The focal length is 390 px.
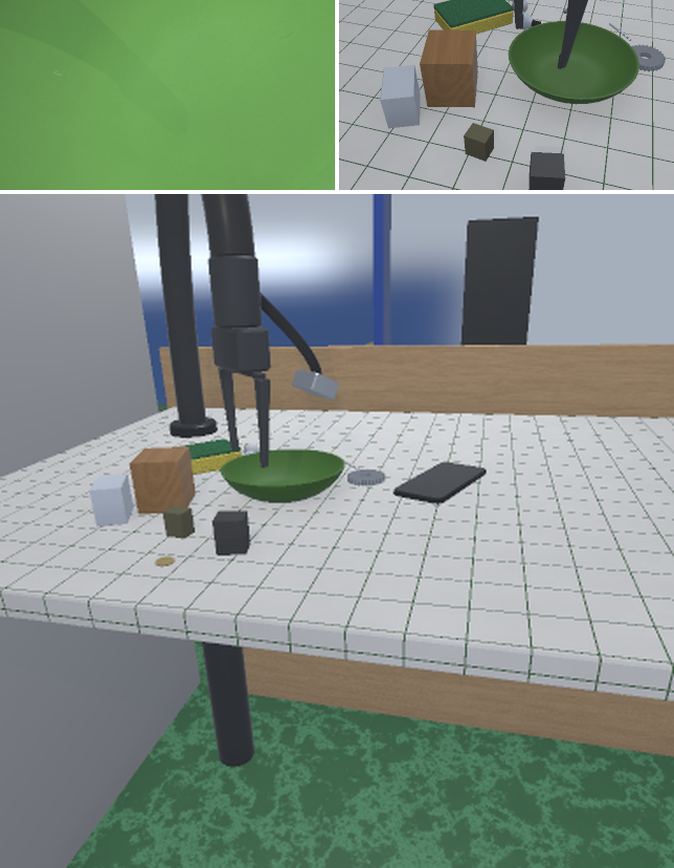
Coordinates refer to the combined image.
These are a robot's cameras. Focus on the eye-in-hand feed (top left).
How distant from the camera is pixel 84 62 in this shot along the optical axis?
0.389ft

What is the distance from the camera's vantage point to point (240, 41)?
12.1cm

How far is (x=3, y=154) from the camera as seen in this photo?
11.4cm

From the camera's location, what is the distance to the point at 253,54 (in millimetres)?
123

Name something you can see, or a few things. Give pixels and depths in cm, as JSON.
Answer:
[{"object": "bowl", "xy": [209, 123], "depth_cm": 13.2}]

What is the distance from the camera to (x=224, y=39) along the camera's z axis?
12.1 cm

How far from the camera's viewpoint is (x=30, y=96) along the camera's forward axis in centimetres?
11.4

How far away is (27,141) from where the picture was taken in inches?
4.67

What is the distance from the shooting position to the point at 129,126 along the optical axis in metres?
0.13
